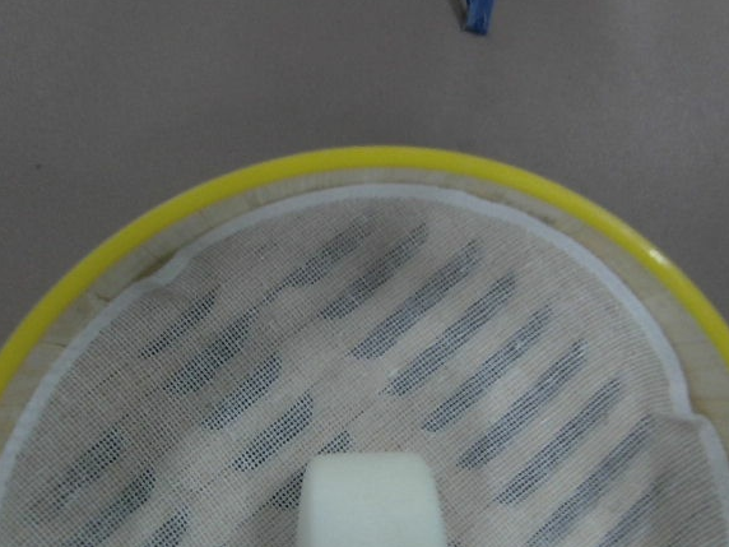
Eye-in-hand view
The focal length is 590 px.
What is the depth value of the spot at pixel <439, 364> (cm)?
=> 18.3 cm
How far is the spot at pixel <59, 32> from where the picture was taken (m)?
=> 0.225 m
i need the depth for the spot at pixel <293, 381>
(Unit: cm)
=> 17.9 cm
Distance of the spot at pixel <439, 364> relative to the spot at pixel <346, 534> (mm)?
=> 66 mm
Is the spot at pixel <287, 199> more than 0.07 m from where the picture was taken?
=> yes
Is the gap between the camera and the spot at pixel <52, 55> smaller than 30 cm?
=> yes
